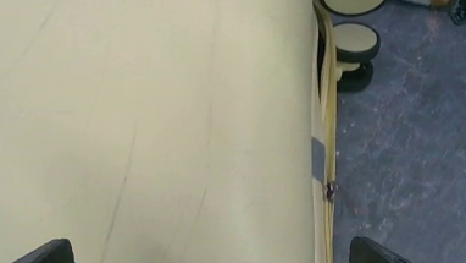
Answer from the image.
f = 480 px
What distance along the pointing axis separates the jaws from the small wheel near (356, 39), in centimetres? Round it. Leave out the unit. 32
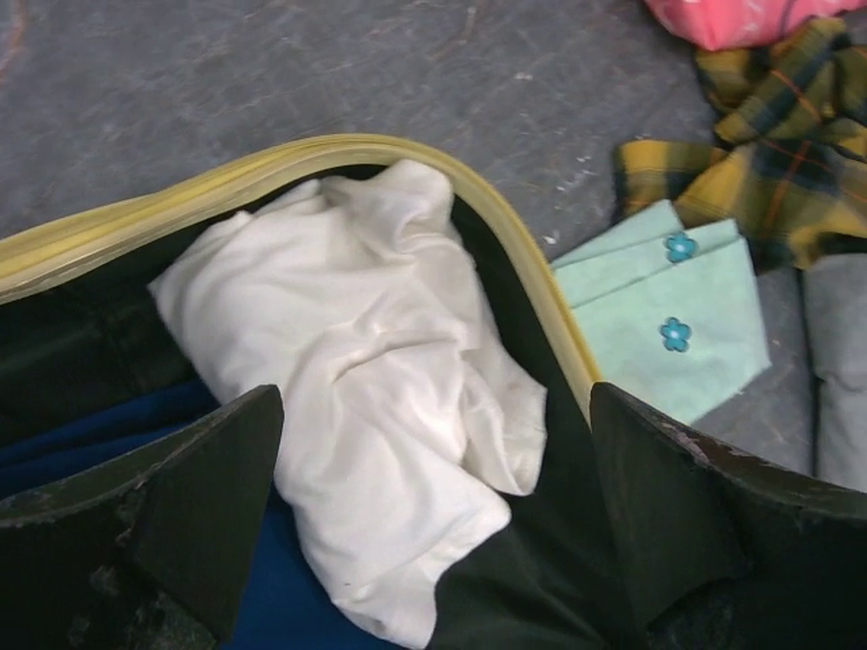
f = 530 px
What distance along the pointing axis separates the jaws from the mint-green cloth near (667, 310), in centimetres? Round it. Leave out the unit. 18
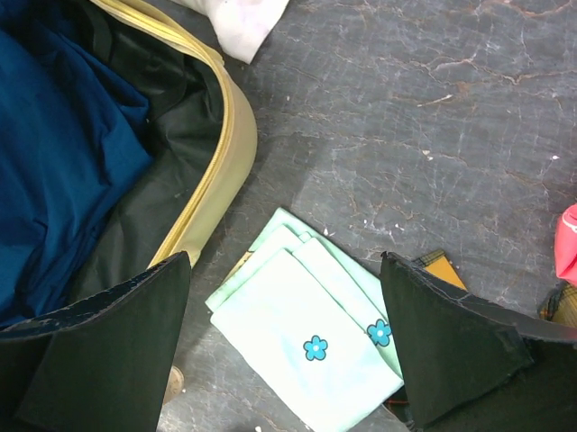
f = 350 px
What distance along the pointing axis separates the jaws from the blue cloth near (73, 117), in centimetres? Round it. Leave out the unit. 23
